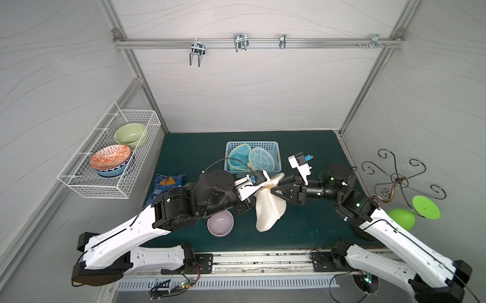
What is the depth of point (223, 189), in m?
0.382
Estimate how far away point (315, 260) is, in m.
0.750
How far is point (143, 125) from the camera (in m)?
0.735
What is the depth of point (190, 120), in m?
1.211
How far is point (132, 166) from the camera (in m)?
0.623
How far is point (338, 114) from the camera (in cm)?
116.4
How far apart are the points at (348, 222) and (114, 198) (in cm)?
71.0
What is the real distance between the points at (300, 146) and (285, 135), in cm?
14.4
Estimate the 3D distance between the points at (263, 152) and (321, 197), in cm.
57.1
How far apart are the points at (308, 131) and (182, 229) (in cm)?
110.4
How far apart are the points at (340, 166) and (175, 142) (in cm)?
100.7
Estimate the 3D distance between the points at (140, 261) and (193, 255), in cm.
20.3
